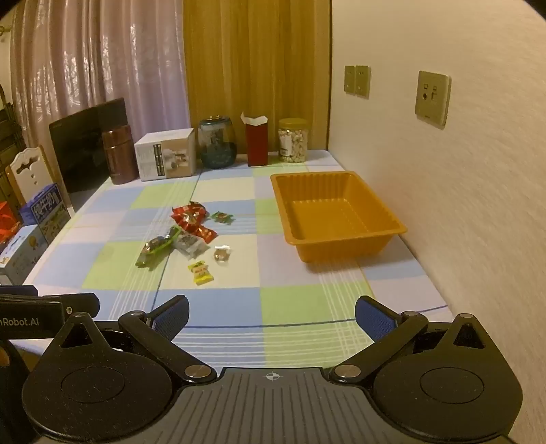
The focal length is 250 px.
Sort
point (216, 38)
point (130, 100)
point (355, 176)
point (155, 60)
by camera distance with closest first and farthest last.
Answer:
point (355, 176) → point (216, 38) → point (155, 60) → point (130, 100)

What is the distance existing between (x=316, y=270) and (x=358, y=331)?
133 millimetres

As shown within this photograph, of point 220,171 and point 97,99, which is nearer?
point 220,171

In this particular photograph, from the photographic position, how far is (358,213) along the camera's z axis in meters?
0.553

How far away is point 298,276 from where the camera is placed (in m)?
0.414

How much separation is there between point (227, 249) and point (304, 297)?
7.08 inches

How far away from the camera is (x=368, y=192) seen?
519 mm

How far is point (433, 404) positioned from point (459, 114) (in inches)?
15.62

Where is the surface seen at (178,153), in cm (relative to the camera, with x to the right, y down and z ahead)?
(-28.6, -25.8, 73.1)

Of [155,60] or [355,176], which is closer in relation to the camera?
[355,176]

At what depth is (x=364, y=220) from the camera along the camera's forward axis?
526 millimetres

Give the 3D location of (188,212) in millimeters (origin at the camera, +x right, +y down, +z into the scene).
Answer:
(-174, -51, 525)

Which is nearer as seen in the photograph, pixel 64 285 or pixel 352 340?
pixel 352 340

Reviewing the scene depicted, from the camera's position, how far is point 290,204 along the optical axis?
23.69 inches

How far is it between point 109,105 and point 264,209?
92.9cm

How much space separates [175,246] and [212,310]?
176 mm

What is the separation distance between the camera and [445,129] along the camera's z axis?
307 mm

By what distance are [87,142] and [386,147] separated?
3.728 feet

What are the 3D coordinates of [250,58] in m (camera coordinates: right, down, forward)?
(-0.067, -0.599, 0.709)

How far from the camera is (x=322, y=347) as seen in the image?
0.307 meters

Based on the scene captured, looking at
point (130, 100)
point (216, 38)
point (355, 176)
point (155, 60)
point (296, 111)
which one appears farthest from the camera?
point (130, 100)

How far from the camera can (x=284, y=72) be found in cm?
75.0

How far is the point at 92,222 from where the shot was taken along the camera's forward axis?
1.891 ft
